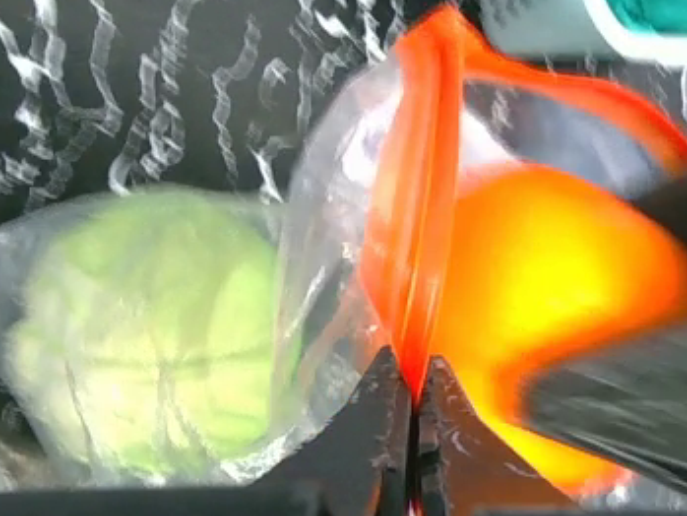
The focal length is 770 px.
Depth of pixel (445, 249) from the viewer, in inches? Depth: 5.8 inches.
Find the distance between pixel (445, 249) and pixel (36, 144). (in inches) 8.8 inches or so.
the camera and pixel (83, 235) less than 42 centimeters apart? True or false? true
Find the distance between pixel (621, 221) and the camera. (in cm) Roughly 15.1 centimeters from the viewpoint.
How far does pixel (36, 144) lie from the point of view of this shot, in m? The depth is 0.316 meters.
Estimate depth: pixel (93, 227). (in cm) Estimated at 31.1 centimeters.
